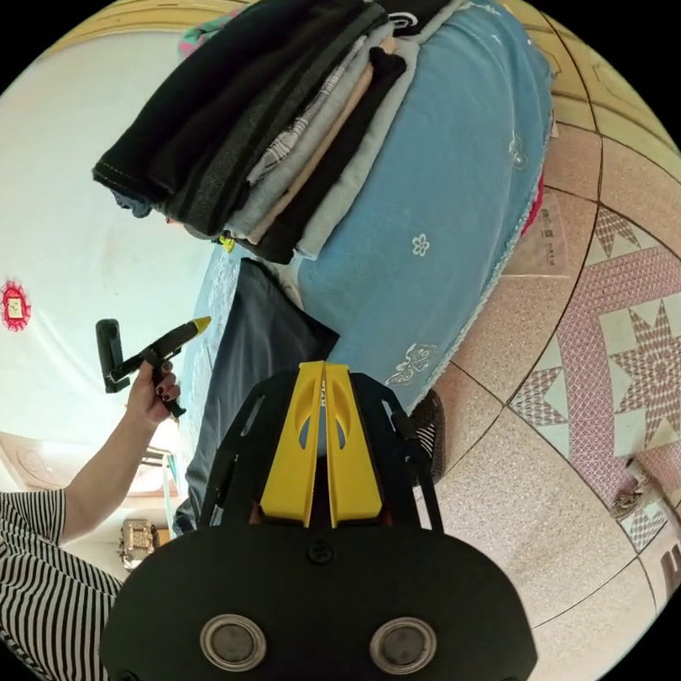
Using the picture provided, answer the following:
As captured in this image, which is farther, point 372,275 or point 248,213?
point 372,275

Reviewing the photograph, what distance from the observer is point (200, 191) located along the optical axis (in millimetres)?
166

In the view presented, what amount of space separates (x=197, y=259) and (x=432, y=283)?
1281mm

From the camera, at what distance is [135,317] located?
1053mm

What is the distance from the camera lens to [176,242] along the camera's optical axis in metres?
1.017

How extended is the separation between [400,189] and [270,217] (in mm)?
162

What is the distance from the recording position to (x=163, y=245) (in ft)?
3.192

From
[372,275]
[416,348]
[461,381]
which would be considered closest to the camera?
[372,275]

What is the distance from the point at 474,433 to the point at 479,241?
0.654 m

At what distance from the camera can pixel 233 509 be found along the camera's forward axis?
0.162 ft

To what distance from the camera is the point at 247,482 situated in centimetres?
5.8

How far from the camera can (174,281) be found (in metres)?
1.127

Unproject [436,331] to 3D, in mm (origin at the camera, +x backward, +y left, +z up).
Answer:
(-423, -177, 20)

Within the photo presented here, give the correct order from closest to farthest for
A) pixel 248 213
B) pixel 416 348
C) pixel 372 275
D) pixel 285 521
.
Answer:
pixel 285 521
pixel 248 213
pixel 372 275
pixel 416 348

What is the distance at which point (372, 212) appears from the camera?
0.902 feet

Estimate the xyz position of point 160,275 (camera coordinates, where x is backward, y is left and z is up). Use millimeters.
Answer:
(-1050, 972, 397)

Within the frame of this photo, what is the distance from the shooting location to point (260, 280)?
1.403ft

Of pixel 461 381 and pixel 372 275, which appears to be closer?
pixel 372 275

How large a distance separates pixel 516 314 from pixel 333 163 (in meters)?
0.764

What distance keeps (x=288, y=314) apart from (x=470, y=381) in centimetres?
71.5

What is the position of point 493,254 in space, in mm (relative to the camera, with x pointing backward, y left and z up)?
(-402, -299, 175)

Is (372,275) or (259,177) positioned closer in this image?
(259,177)

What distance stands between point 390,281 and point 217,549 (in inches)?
12.60
